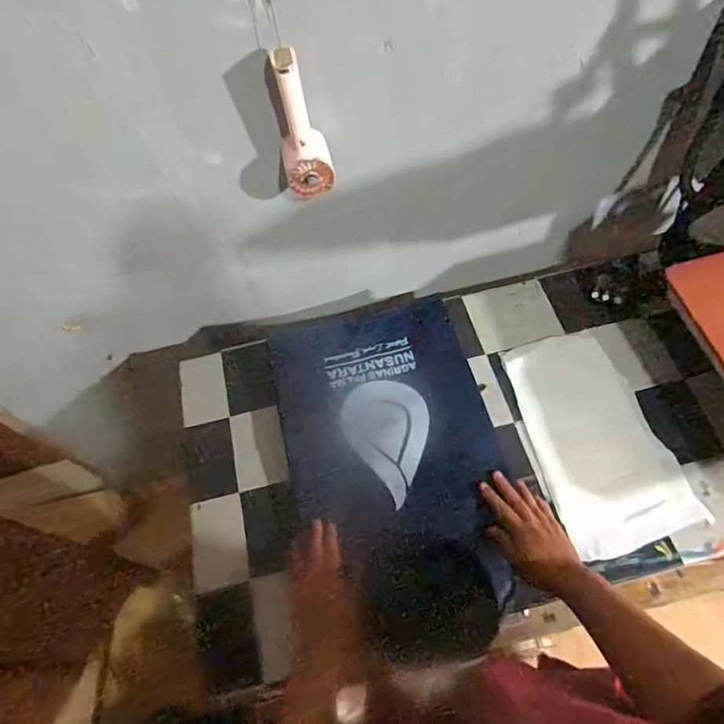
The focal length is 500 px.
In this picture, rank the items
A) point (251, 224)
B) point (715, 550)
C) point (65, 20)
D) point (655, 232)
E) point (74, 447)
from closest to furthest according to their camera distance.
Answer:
1. point (65, 20)
2. point (715, 550)
3. point (251, 224)
4. point (655, 232)
5. point (74, 447)

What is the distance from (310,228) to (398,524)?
46.5 centimetres

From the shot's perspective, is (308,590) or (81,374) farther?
(81,374)

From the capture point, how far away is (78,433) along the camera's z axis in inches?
39.71

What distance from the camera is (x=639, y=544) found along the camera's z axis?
64.2 cm

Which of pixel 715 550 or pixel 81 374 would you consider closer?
pixel 715 550

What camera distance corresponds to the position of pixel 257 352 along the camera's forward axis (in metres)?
0.84

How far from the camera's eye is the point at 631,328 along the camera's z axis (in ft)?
2.71

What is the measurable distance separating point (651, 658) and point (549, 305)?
1.810ft

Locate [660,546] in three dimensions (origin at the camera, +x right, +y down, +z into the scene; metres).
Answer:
(0.402, 0.251, 0.646)

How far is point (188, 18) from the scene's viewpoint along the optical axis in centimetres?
56.5

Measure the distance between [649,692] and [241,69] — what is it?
31.56 inches

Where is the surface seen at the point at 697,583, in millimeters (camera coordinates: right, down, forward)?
(694, 460, 983)

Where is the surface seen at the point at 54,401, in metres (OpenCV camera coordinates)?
(-0.588, 0.082, 0.982)

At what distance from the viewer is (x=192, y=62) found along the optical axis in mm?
601

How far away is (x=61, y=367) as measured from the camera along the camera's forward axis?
948 millimetres

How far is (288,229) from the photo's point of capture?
805 mm

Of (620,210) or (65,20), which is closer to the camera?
(65,20)

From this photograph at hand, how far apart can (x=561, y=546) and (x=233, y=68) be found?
0.68m

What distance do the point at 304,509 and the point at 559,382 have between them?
0.43m

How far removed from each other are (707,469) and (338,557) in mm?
525

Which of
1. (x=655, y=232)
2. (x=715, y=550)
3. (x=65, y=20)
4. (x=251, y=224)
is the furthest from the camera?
(x=655, y=232)

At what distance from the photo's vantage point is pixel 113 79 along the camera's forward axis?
0.60 metres
